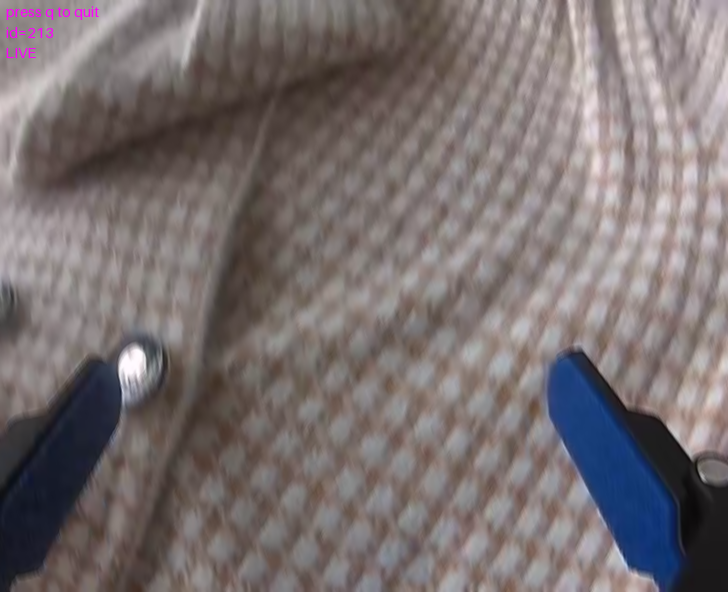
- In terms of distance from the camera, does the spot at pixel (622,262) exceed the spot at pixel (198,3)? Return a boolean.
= false
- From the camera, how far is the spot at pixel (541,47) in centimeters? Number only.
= 23.1
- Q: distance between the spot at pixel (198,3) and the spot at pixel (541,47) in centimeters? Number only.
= 16.8
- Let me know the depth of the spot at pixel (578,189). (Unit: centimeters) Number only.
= 20.1
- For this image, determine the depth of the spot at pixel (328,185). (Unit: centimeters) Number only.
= 20.4
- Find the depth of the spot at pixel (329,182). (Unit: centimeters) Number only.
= 20.5
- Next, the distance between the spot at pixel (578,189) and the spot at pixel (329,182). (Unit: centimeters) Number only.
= 10.2
